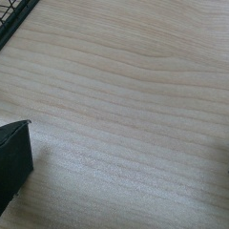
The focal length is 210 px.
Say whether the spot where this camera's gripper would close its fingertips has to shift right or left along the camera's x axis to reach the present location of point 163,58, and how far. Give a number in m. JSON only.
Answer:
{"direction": "right", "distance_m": 0.021}

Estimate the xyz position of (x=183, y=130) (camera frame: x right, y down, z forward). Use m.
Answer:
(0.034, 0.008, 0.104)

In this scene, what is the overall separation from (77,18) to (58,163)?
0.323 feet

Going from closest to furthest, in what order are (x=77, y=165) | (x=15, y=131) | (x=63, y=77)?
(x=15, y=131) → (x=77, y=165) → (x=63, y=77)

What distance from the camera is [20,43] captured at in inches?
5.13

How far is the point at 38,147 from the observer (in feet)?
0.328

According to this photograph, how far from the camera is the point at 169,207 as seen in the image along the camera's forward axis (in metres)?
0.088

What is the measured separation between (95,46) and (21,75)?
0.157 feet

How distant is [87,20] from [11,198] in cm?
11.7

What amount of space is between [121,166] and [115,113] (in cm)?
2.8

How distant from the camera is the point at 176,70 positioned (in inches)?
4.74

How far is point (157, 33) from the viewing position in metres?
0.134

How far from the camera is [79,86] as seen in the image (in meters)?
0.116

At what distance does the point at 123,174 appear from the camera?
0.309ft

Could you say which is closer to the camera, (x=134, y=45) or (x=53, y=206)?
(x=53, y=206)

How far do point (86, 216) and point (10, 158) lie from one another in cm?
4.1

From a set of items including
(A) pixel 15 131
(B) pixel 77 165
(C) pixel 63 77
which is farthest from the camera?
(C) pixel 63 77

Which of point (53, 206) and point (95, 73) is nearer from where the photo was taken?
point (53, 206)

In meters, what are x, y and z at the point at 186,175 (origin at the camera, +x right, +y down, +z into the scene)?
(0.033, 0.028, 0.094)

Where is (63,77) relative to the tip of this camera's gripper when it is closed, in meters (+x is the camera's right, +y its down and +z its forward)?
(-0.037, -0.027, 0.006)

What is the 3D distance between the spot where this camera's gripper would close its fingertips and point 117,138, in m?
0.014

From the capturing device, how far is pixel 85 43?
13.0 centimetres

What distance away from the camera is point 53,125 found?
10.5 centimetres

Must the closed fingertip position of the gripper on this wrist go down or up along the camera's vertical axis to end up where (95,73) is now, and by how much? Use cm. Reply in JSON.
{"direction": "up", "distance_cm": 3.0}

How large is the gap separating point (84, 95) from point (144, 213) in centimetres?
6.5

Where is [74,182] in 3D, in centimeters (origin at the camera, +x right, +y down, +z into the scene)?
(-1.8, 3.1, 9.3)

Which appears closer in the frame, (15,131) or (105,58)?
(15,131)
